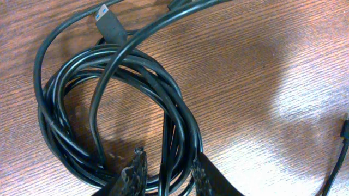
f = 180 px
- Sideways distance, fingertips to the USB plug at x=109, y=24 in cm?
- Close to 4.2 cm to the left.
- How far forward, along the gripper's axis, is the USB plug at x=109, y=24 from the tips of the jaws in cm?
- Still 5.5 cm.
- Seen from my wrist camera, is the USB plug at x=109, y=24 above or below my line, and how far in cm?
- The USB plug at x=109, y=24 is 6.5 cm up.
